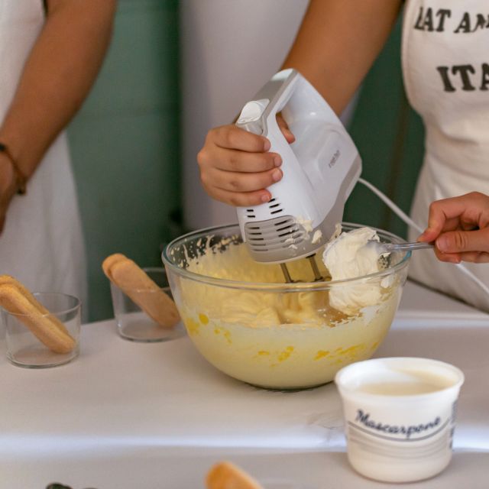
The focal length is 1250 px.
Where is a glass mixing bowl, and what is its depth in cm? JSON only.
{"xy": [277, 309], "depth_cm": 119.0}
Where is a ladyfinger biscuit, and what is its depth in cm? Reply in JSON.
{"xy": [141, 289], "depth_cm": 131.8}
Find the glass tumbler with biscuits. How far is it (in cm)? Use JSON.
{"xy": [141, 301], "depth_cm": 132.0}
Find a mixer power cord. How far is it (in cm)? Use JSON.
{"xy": [419, 230], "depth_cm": 143.6}
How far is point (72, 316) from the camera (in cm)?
126.6
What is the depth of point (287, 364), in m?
1.162
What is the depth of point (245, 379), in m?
1.191
